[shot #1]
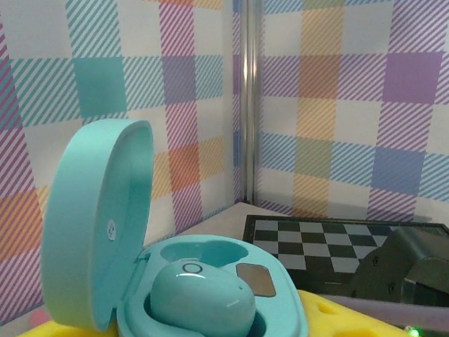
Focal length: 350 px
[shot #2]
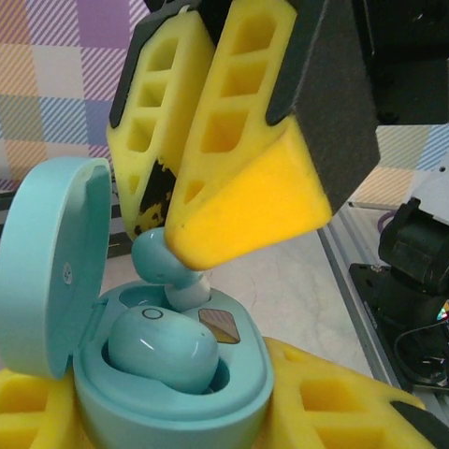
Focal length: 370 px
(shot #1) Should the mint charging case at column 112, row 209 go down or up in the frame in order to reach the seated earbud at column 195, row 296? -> Down
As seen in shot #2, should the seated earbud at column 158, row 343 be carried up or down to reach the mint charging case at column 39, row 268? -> Up
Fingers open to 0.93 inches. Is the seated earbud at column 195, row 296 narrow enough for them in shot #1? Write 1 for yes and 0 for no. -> 1
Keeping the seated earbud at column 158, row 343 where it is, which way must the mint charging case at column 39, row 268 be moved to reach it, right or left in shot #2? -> Right
